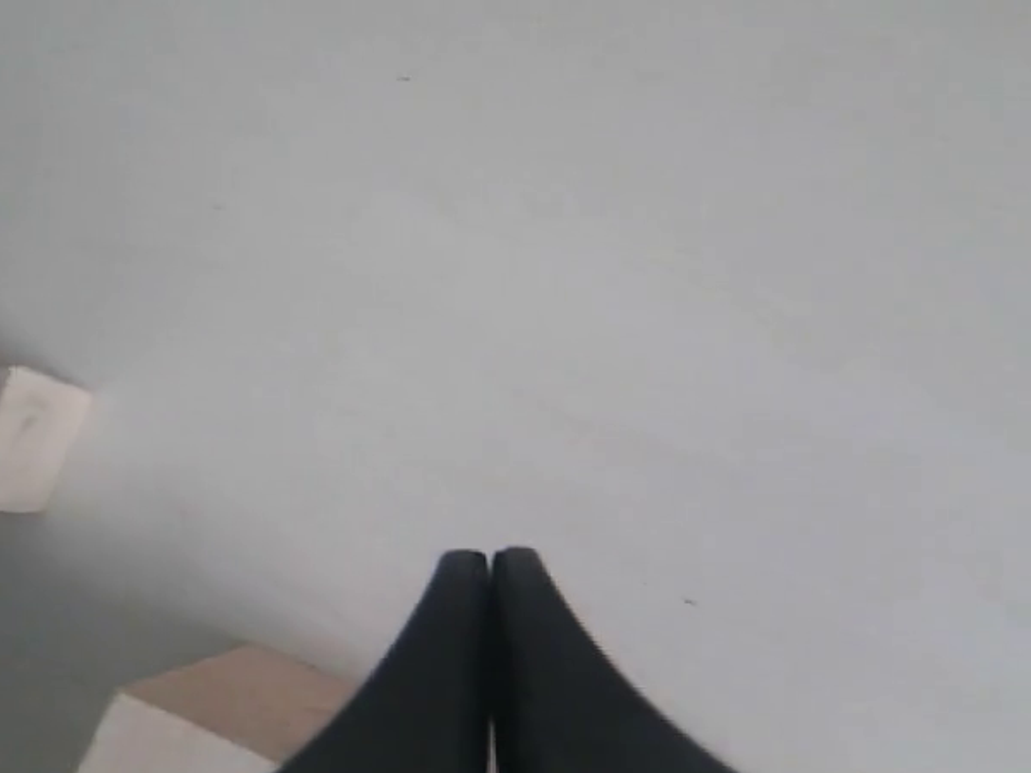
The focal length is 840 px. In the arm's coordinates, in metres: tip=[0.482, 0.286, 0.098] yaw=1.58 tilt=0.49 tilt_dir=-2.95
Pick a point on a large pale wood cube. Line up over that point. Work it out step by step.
Large pale wood cube: at (7, 420)
Going straight down, the gripper lands at: (514, 549)
Error right in the image ~ -0.135 m
Error up in the image ~ 0.032 m
Image right, in the arm's axes = (cos(yaw), sin(yaw)) = (cos(1.58), sin(1.58)) = (-0.009, 1.000)
Image up, in the arm's axes = (-sin(yaw), cos(yaw)) = (-1.000, -0.009)
Move = error right * image right + error up * image up = -0.135 * (-0.009, 1.000) + 0.032 * (-1.000, -0.009) = (-0.031, -0.135) m
New position = tip + move = (0.482, 0.286) + (-0.031, -0.135) = (0.451, 0.151) m
Length of the move = sqrt((-0.031)**2 + (-0.135)**2) = 0.139 m
Lined up before the move (within 0.02 m)? 0.139 >= 0.02, so no
